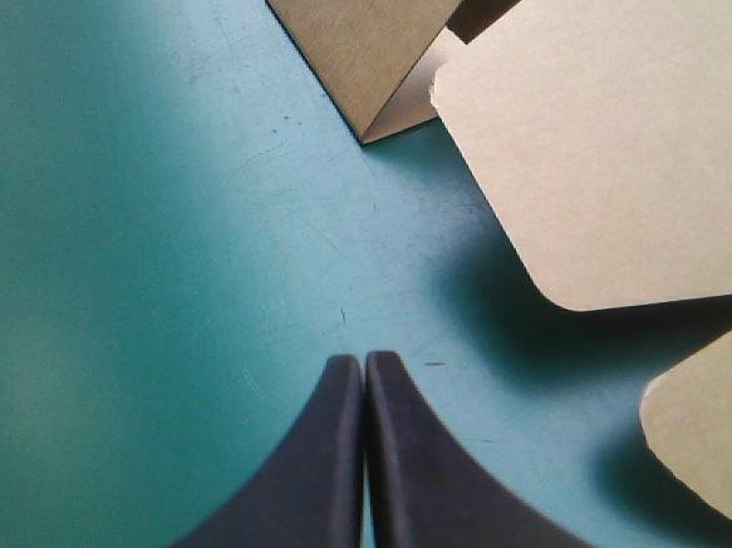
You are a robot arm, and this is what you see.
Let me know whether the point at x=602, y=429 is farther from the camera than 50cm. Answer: no
